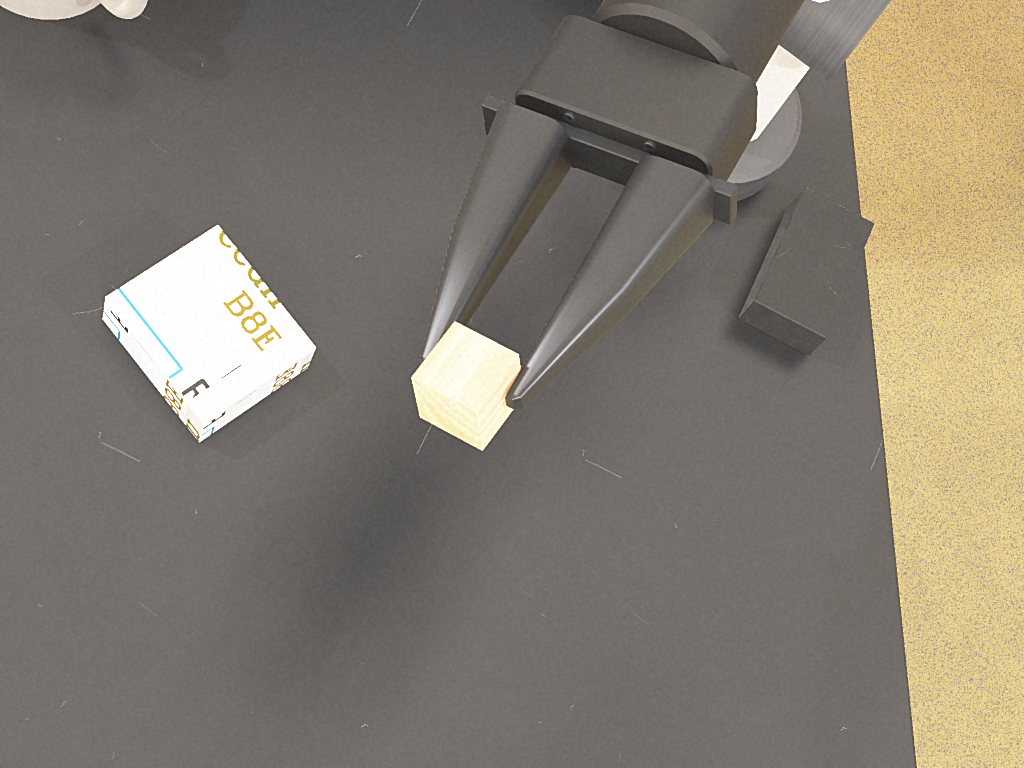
camera distance: the box located at (208, 332) less than the block located at (466, 385)? Yes or no?
no
Tell me the distance from the viewpoint to the point at (138, 648).
about 1031 mm
Checking: how far is the point at (739, 422) from my camera right now?
about 1146 mm
What distance is the point at (618, 371) from the camera at?
about 1140 mm
Please estimate how far the box located at (208, 332) lies from the block located at (466, 385).
about 337 mm
quick q: the point at (62, 15) farther from cam than the point at (987, 332)? Yes or no?
no
